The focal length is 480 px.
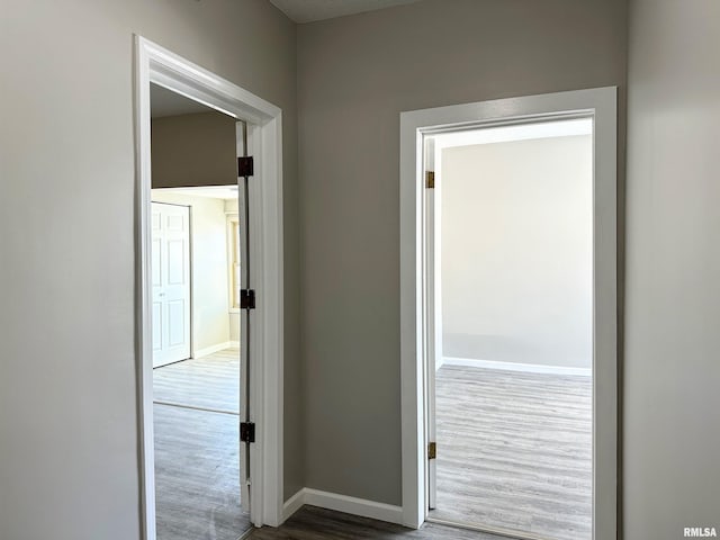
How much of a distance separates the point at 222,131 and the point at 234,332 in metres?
4.05

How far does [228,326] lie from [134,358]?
6.20m

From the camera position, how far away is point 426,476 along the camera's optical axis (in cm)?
258

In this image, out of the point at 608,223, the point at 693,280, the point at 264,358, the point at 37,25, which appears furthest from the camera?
the point at 264,358

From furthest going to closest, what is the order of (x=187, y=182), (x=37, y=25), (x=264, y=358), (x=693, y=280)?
(x=187, y=182) → (x=264, y=358) → (x=37, y=25) → (x=693, y=280)

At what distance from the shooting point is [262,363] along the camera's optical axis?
2512 mm

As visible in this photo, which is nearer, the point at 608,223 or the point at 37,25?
the point at 37,25

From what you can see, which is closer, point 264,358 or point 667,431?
point 667,431

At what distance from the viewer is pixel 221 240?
7430 millimetres

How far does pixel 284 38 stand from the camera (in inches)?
101

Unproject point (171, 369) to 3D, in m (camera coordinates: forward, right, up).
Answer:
(6.22, -2.44, -1.29)

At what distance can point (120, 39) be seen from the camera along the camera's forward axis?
1.57m

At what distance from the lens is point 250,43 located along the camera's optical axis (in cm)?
227

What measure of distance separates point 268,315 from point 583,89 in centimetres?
184

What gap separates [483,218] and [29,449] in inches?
214

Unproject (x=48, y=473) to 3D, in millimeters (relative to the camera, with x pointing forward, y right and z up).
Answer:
(1344, -871, -569)

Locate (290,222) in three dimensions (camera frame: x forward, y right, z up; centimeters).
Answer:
(262, -38, 26)

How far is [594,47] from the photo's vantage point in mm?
2125

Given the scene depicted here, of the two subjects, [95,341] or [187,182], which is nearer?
[95,341]

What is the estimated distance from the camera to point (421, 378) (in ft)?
8.25

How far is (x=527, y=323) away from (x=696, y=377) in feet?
16.2

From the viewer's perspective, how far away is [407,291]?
2.46 metres

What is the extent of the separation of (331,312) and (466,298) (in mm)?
3806
